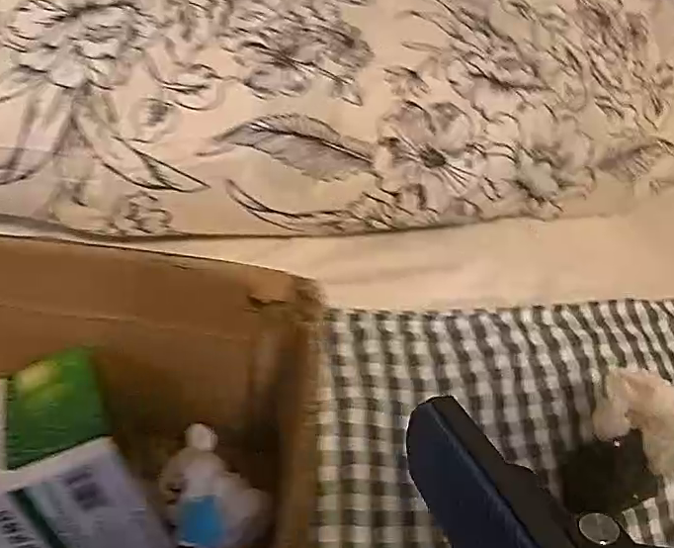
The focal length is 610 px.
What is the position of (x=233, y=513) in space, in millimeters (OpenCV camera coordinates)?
(-44, 116, 277)

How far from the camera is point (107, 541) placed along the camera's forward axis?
0.241m

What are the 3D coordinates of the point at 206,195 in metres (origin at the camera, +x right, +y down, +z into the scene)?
(-0.100, -0.060, 0.457)

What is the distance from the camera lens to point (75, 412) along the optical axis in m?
0.248

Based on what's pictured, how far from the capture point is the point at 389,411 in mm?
399

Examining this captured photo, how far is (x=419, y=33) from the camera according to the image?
0.514 metres

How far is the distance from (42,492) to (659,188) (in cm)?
63.3

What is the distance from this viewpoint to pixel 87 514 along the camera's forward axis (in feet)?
0.760

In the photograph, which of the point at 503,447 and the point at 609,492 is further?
the point at 503,447

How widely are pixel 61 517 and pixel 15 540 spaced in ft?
0.082

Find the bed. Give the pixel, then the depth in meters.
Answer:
(528, 262), 0.527 meters

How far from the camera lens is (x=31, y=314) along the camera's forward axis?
28.6cm

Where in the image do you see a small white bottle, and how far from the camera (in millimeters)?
[206,489], 286 millimeters

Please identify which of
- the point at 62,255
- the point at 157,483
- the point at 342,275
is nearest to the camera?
the point at 62,255

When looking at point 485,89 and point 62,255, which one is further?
point 485,89

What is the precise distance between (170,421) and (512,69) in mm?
419

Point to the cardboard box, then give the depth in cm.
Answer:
(82, 299), 27.7 cm

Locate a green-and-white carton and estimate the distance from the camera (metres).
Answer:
(42, 437), 0.235 metres

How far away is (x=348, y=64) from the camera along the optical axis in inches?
18.85

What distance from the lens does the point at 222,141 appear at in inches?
17.44

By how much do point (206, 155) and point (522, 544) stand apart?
0.404 meters
